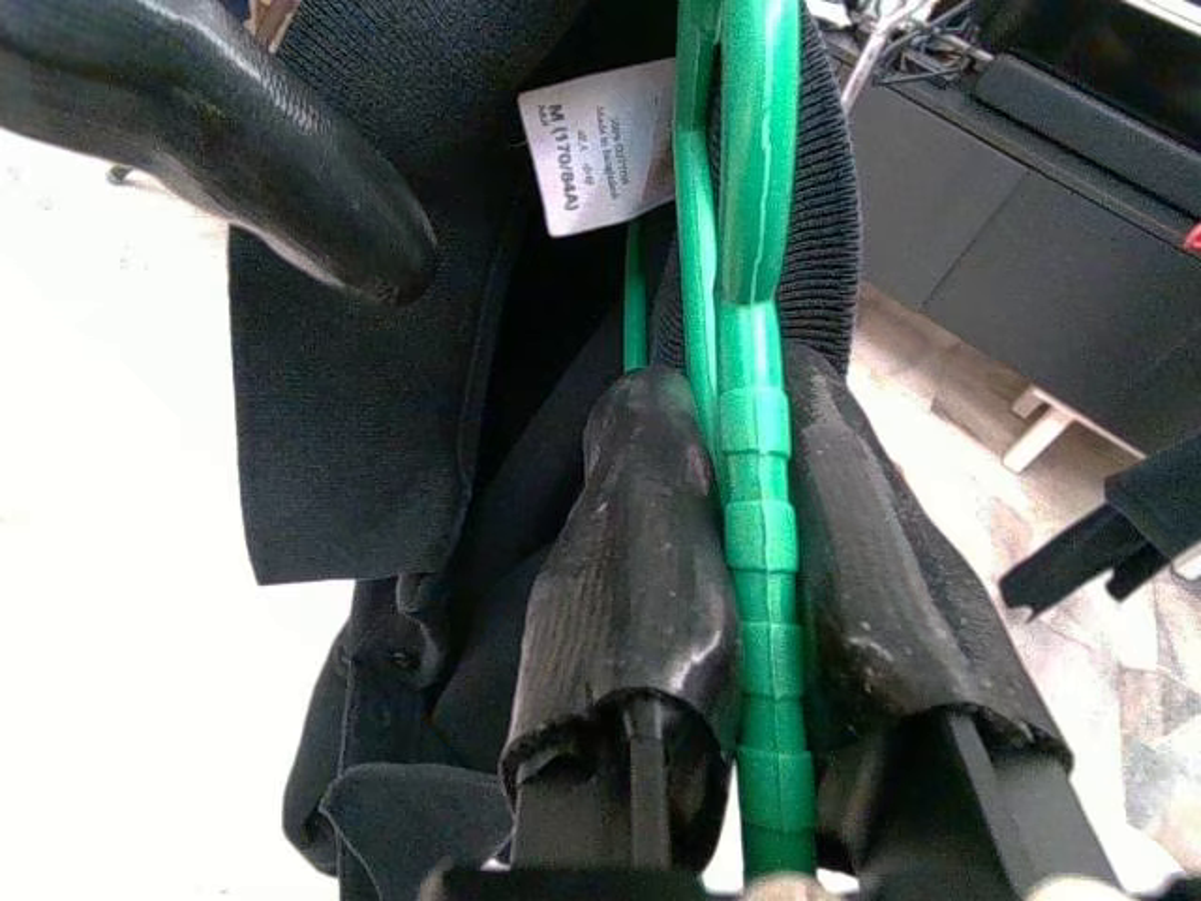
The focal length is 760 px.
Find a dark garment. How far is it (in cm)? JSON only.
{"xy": [378, 393], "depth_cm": 15.6}
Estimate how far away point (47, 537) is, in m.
0.826
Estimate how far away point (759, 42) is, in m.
0.065
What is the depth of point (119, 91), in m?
0.081
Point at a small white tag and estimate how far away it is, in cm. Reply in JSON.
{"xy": [597, 147], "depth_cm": 12.4}
